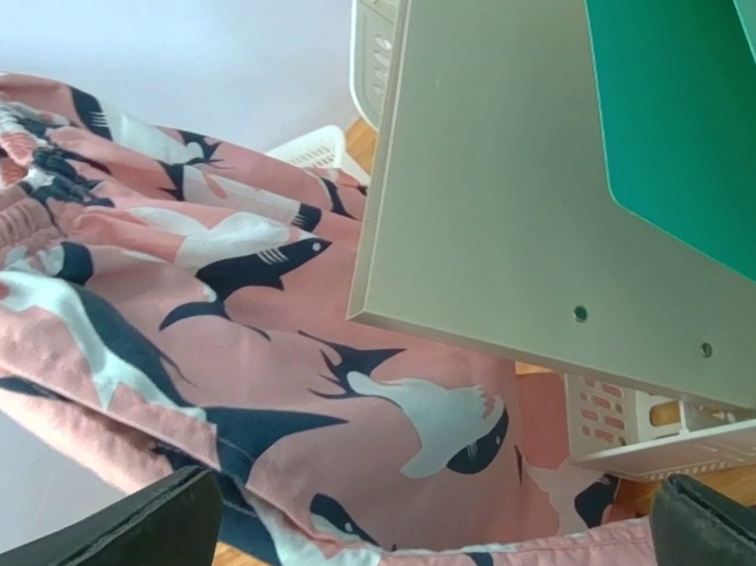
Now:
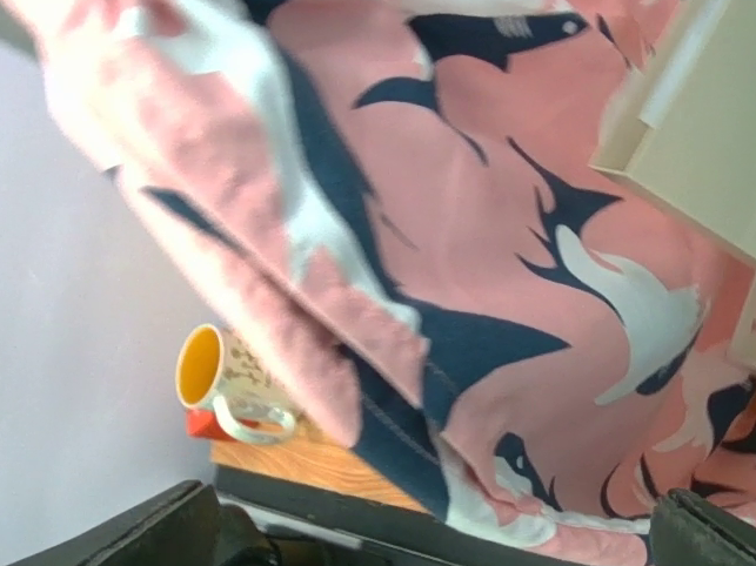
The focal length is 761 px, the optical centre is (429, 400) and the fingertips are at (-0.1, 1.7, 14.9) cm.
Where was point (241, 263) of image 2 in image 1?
[67, 406]
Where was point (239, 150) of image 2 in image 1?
[51, 339]
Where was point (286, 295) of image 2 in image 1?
[102, 418]
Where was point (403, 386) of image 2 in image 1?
[203, 457]
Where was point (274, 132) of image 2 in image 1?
[76, 325]
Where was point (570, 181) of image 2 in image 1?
[357, 346]
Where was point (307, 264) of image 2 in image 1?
[112, 395]
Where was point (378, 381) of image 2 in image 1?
[185, 460]
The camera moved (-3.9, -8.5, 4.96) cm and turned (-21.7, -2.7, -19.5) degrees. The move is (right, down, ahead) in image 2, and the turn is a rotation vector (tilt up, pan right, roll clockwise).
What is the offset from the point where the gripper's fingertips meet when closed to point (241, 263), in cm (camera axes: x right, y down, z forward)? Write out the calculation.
Match in image 1: (67, 406)
Lens distortion: small
Corrected for the turn = (67, 406) rotated by (21.7, 2.7, 19.5) degrees = (147, -18)
Shift in y = -18 − 263 = -281 px
Pixels from centre = -18 − 400 = -418 px
Depth = (focal length × move down − pixels from centre × move ahead) / shift = (761 × (-8.5) − (-418) × 4.96) / (-281) = (-6468.5 − (-2073.28)) / (-281) = -4395.22 / (-281) = 15.6 cm
Right of the camera = (x − centre x) × depth / focal length = (241 − 429) × 15.6 / 761 = -3.9 cm
Down from the camera = (y − centre y) × depth / focal length = (263 − 400) × 15.6 / 761 = -2.8 cm
From the fingertips = (right, down, depth) − fingertips = (-3.9, -2.8, 15.6) − (-0.1, 1.7, 14.9) = (-3.8, -4.5, 0.7) cm
Between the fingers? no
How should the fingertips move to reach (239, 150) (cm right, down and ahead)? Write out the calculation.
Match in image 1: (51, 339)
Lens distortion: small
Corrected for the turn = (51, 339) rotated by (21.7, 2.7, 19.5) degrees = (143, -105)
Shift in y = -105 − 150 = -255 px
Pixels from centre = -105 − 400 = -505 px
Depth = (focal length × move down − pixels from centre × move ahead) / shift = (761 × (-8.5) − (-505) × 4.96) / (-255) = (-6468.5 − (-2504.8)) / (-255) = -3963.7 / (-255) = 15.5 cm
Right of the camera = (x − centre x) × depth / focal length = (239 − 429) × 15.5 / 761 = -3.9 cm
Down from the camera = (y − centre y) × depth / focal length = (150 − 400) × 15.5 / 761 = -5.1 cm
From the fingertips = (right, down, depth) − fingertips = (-3.9, -5.1, 15.5) − (-0.1, 1.7, 14.9) = (-3.8, -6.8, 0.6) cm
Between the fingers? no
